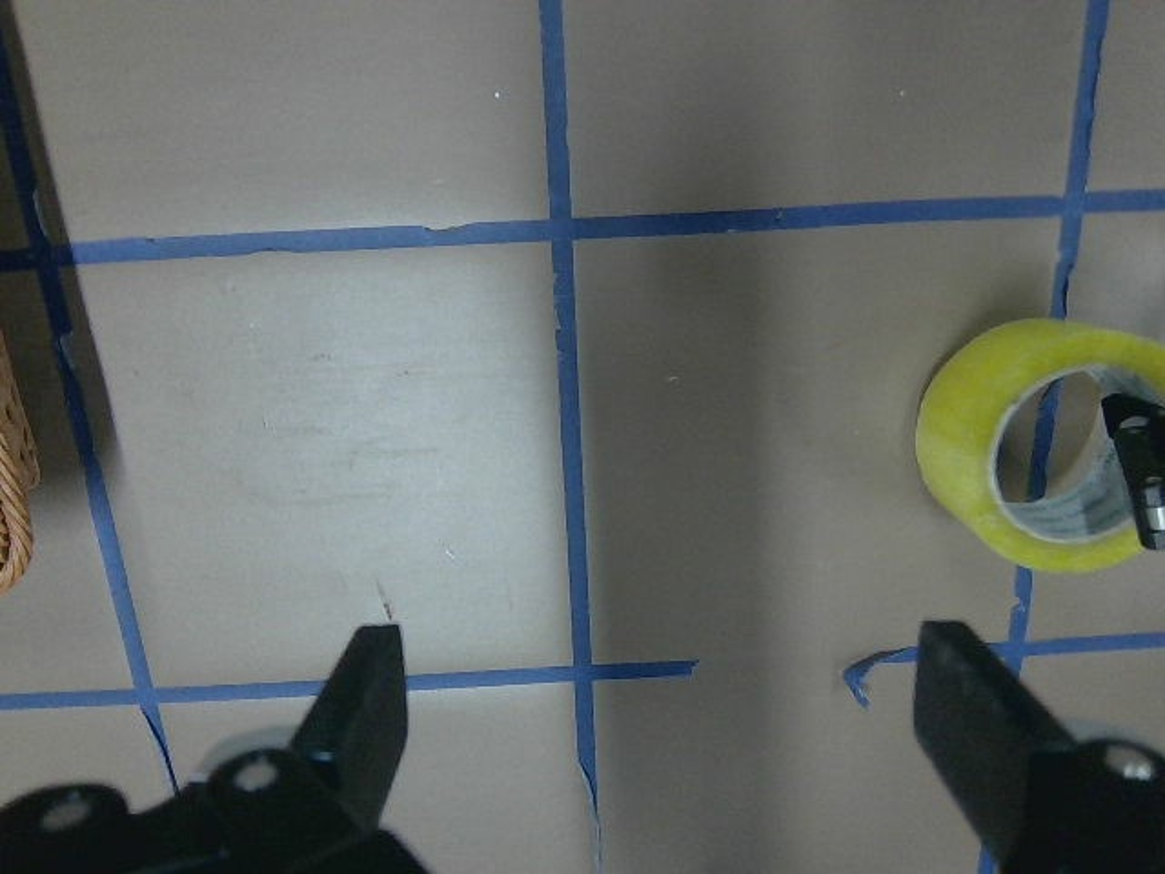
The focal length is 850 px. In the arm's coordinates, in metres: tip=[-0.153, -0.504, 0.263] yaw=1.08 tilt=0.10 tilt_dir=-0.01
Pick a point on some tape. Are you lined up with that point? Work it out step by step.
Tape: at (1078, 528)
Going straight down, the gripper lands at: (608, 358)
Error right in the picture ≈ 0.220 m
Error up in the picture ≈ -0.078 m
Picture right, in the arm's axes = (cos(yaw), sin(yaw)) = (cos(1.08), sin(1.08)) = (0.471, 0.882)
Picture up, in the arm's axes = (-sin(yaw), cos(yaw)) = (-0.882, 0.471)
Move = error right × picture right + error up × picture up = 0.220 × (0.471, 0.882) + (-0.078) × (-0.882, 0.471) = (0.172, 0.157) m
Goal = tip + move = (-0.153, -0.504) + (0.172, 0.157) = (0.019, -0.347) m
Distance to move = √(0.172² + 0.157²) = 0.233 m
Lined up (within 0.02 m)? 0.233 ≥ 0.02, so no
